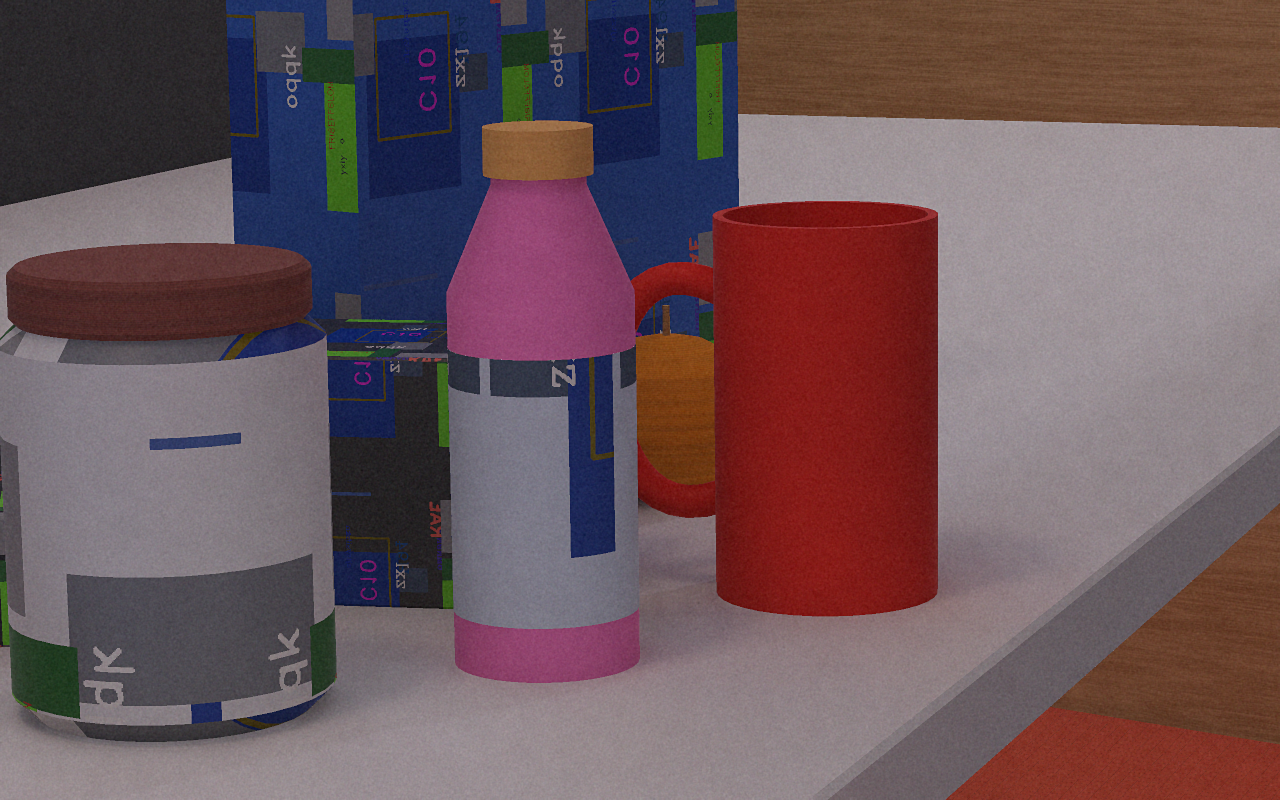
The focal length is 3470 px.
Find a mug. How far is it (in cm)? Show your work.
Pixel: (817, 405)
Edge pixels: (784, 202), (784, 613)
Size in pixels = 613 - 202 = 411 px
Actual size ~ 12.8 cm
Distance from the camera = focal length * actual size / size in pixels = 3470 * 12.8 / 411 = 108.1 cm
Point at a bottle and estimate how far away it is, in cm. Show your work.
Pixel: (542, 421)
Edge pixels: (537, 121), (548, 682)
Size in pixels = sqrt((548 - 537)**2 + (682 - 121)**2) = 561 px
Actual size ~ 15.1 cm
Distance from the camera = focal length * actual size / size in pixels = 3470 * 15.1 / 561 = 93.4 cm
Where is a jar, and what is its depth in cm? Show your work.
Pixel: (166, 490)
Edge pixels: (159, 243), (174, 740)
Size in pixels = sqrt((174 - 159)**2 + (740 - 243)**2) = 497 px
Actual size ~ 13.4 cm
Distance from the camera = focal length * actual size / size in pixels = 3470 * 13.4 / 497 = 93.6 cm
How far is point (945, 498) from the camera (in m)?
1.17
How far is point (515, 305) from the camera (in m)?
0.92
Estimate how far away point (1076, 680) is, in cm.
103.8
